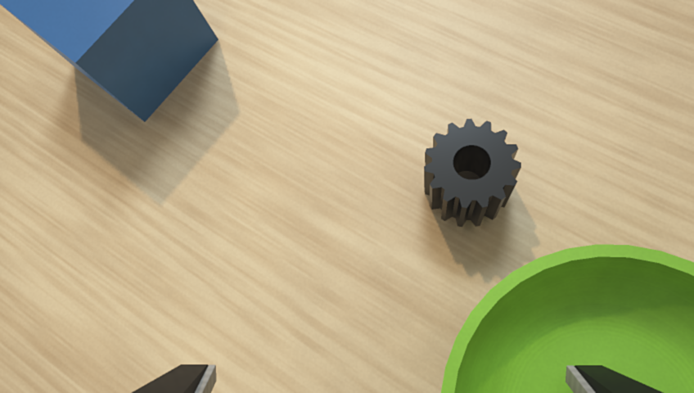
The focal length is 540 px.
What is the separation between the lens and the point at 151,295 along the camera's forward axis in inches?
6.43

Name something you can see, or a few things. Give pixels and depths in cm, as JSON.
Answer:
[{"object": "gear", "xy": [477, 160], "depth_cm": 15.0}, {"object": "cube", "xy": [123, 42], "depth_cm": 15.4}]

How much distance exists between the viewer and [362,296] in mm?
154

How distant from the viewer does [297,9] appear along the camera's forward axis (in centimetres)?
18.6

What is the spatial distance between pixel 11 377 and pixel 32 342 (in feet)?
0.037

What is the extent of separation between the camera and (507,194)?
0.144 meters

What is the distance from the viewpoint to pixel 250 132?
0.175 meters

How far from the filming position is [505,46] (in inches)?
6.72

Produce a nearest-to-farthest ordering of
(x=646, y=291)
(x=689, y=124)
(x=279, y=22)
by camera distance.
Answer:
(x=646, y=291), (x=689, y=124), (x=279, y=22)

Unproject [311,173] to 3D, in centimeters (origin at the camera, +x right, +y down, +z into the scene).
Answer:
(-1.1, -0.7, 16.7)

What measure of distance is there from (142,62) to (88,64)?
19 millimetres

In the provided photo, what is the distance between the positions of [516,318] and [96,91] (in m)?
0.155

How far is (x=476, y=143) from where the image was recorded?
0.141 m

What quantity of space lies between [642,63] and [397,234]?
90mm

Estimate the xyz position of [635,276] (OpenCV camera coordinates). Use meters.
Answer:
(0.070, 0.019, 0.132)

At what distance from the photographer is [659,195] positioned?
0.495 feet

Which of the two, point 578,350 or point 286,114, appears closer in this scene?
point 578,350

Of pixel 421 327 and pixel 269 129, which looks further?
pixel 269 129
